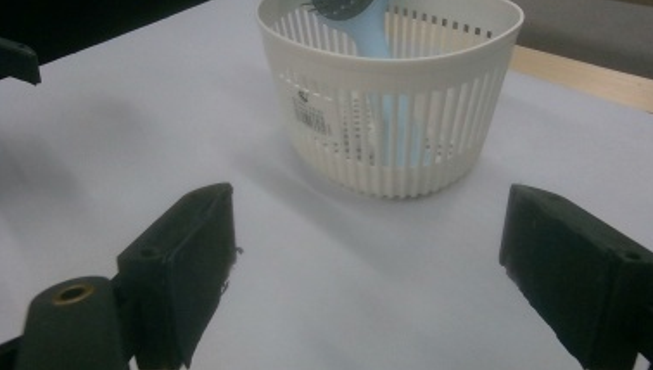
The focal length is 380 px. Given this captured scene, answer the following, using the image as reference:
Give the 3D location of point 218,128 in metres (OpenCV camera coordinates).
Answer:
(-0.092, -0.048, 0.322)

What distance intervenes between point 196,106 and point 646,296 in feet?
1.148

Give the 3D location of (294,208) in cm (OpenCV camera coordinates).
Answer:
(-2.1, 1.5, 25.0)

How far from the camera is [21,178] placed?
0.969 ft

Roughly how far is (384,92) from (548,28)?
84.13 inches

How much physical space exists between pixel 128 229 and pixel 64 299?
0.208m

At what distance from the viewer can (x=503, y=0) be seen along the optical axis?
8.24 inches

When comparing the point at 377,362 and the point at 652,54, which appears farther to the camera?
the point at 652,54

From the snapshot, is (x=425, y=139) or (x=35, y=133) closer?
(x=425, y=139)

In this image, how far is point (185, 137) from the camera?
318 mm

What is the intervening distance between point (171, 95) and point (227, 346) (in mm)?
266

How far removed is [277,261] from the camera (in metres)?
0.221

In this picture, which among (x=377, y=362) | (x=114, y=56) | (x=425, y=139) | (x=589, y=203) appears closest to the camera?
(x=377, y=362)

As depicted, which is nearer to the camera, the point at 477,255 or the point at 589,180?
the point at 477,255

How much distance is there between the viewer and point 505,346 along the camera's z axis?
0.176m

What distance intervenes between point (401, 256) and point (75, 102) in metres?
0.354

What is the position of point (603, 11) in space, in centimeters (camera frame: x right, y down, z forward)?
(136.4, -85.3, 179.1)

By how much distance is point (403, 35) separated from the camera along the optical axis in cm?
27.6

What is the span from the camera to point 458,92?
0.610ft

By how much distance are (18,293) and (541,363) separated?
285 millimetres

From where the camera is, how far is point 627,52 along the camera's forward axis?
163.7 cm

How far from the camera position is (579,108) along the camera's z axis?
29.9 cm

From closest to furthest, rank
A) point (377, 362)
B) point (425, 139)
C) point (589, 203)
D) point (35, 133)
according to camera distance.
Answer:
point (377, 362), point (425, 139), point (589, 203), point (35, 133)
